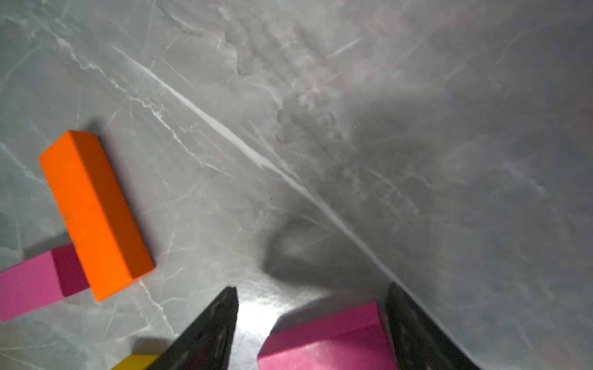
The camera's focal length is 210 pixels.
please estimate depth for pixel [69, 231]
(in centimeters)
12.1 cm
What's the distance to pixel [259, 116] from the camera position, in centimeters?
10.9 cm
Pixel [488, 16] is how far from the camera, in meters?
0.087 m
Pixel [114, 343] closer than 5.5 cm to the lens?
No
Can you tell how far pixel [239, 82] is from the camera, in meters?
0.111 m
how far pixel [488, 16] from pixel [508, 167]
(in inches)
2.4 in
